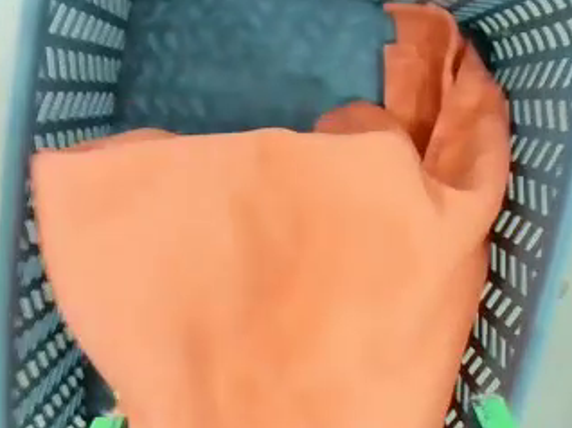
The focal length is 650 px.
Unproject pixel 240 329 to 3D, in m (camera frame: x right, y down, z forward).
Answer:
(-0.017, 0.042, 0.235)

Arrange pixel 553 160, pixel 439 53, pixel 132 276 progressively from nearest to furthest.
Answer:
pixel 132 276 < pixel 553 160 < pixel 439 53

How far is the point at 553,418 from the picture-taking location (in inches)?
15.50

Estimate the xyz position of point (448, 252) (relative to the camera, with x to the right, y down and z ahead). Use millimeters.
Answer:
(61, 14, 238)

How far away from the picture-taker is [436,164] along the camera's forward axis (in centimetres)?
30.5

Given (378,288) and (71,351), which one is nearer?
(378,288)

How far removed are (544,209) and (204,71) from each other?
0.193 m

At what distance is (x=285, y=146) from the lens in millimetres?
236

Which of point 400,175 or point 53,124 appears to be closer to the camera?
point 400,175

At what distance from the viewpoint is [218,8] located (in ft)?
1.118

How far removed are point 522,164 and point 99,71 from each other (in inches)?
8.22

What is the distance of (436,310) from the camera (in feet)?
0.818

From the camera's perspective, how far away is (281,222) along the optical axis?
237 millimetres

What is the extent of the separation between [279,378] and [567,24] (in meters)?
0.188

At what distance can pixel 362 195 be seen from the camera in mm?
232

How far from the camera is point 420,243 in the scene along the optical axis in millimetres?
233

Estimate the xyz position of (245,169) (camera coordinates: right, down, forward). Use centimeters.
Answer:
(-1.5, -1.6, 23.4)

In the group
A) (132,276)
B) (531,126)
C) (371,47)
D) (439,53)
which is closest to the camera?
(132,276)

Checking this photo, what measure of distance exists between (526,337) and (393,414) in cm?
6.3

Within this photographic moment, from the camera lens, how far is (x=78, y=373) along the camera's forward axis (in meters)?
0.363

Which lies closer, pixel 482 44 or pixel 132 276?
pixel 132 276

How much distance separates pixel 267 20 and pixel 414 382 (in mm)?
204

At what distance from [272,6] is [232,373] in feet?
0.664
